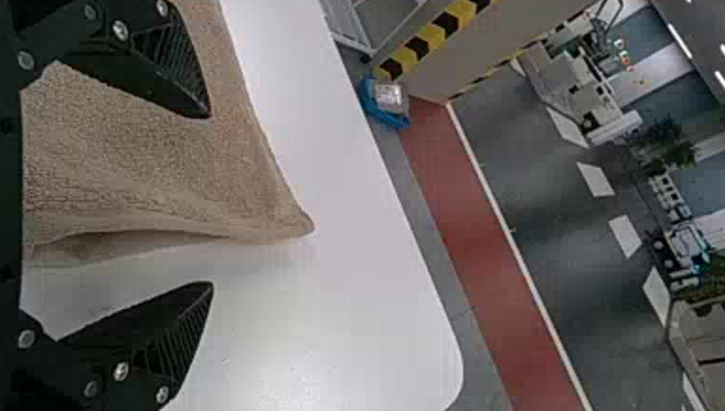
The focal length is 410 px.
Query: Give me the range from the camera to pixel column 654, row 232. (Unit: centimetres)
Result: 852.3 cm
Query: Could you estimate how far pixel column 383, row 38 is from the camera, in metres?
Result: 2.264 m
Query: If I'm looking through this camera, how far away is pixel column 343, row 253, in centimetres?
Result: 32.2 cm
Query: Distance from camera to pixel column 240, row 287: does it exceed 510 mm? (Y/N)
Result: N
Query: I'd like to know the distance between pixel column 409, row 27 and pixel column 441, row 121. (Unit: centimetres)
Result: 87.6 cm
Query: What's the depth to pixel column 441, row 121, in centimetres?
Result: 286.7 cm
